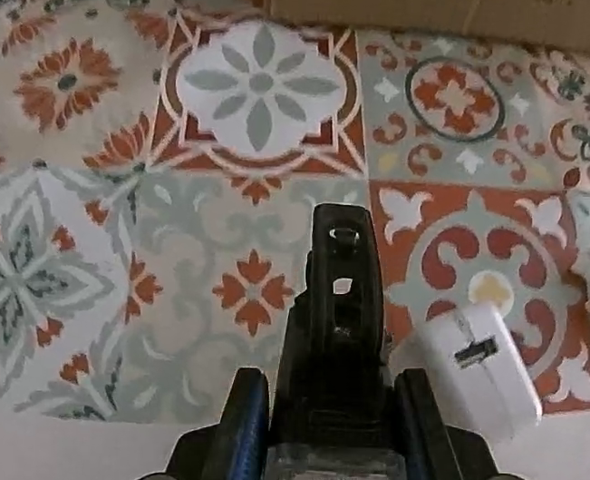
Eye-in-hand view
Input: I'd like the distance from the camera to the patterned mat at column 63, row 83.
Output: 0.241 metres
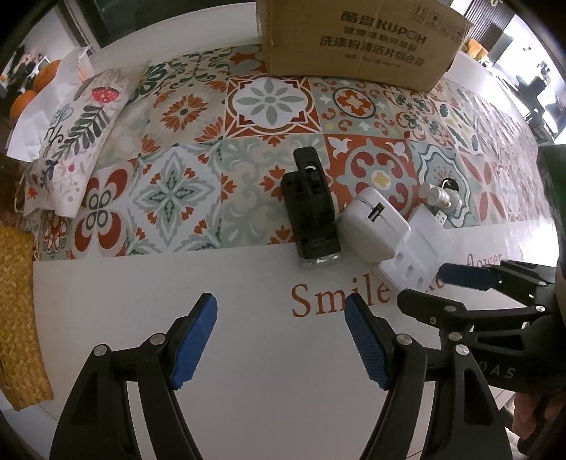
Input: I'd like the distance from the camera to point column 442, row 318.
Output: 0.092 metres
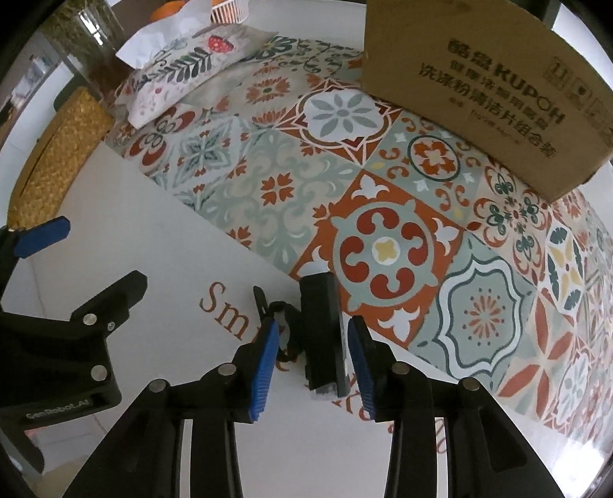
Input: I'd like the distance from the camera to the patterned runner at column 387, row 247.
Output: 0.157 metres
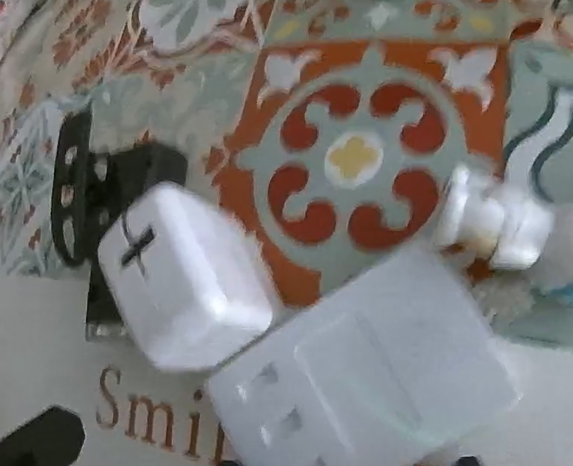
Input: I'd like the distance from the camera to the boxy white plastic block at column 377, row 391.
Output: 0.106 metres
